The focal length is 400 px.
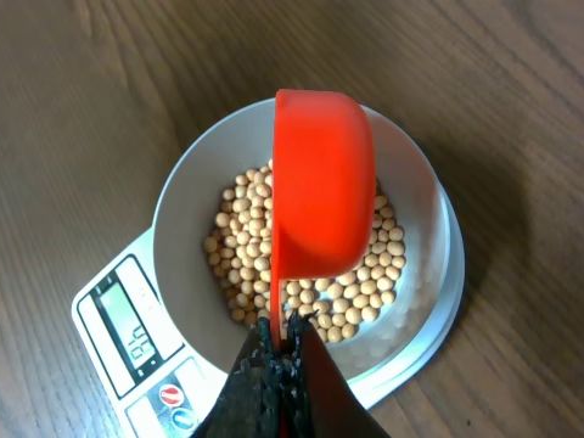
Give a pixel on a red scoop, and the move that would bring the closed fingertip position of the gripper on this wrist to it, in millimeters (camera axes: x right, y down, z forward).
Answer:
(320, 183), offset (13, -44, 9)

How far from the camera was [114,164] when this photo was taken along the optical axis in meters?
0.285

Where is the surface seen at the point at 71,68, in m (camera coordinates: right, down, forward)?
(-0.186, -0.127, 0.320)

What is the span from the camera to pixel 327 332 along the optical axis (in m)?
0.181

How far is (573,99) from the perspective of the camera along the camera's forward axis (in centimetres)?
22.8

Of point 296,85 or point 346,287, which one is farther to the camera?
point 296,85

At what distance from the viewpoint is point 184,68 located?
11.56 inches

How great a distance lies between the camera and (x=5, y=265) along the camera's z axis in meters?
0.285

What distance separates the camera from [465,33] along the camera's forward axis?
0.252m

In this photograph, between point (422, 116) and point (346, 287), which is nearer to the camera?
point (346, 287)

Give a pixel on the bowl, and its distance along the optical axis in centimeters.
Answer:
(184,208), 18.1 centimeters

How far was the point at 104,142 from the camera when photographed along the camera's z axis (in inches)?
11.52

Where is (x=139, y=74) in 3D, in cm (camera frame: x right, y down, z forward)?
(-12.0, -11.3, 30.2)

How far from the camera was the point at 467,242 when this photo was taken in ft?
0.724

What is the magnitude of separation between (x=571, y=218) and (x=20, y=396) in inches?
13.90

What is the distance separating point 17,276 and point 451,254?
29.3 centimetres

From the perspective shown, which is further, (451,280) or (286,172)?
(451,280)

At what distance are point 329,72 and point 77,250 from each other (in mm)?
216

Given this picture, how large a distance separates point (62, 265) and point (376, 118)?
240 mm
